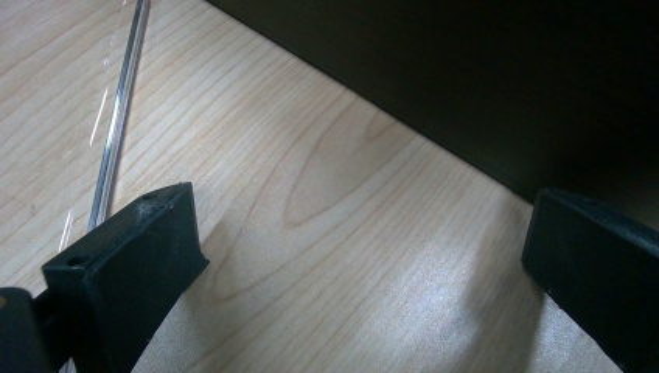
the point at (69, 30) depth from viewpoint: 133 millimeters
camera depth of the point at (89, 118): 115 millimeters
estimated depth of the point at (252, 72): 124 millimeters
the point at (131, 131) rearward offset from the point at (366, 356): 28 millimeters
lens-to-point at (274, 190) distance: 104 millimeters
